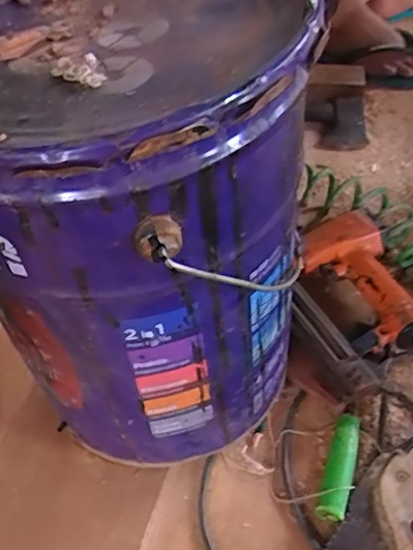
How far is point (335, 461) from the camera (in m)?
0.537
